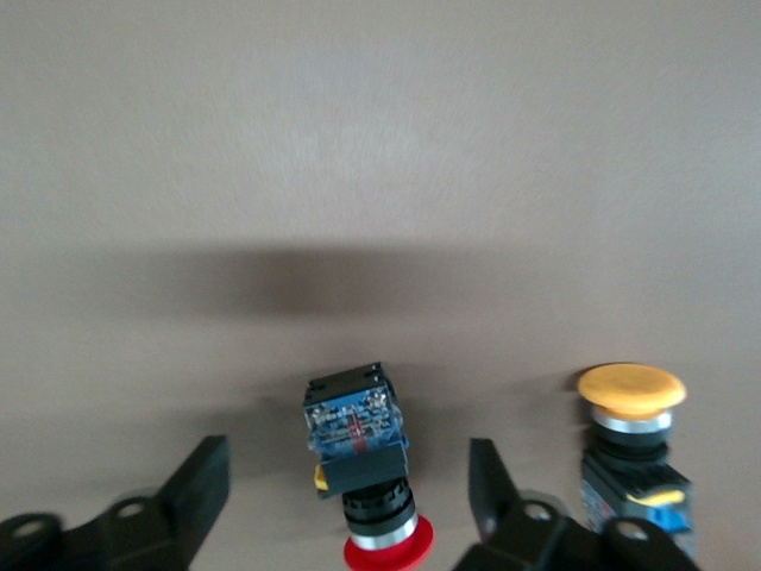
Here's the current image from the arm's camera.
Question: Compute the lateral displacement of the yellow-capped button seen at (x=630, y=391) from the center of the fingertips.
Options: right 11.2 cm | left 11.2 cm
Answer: right 11.2 cm

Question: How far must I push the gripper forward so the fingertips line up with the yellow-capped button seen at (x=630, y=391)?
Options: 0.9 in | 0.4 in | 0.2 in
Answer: 0.9 in

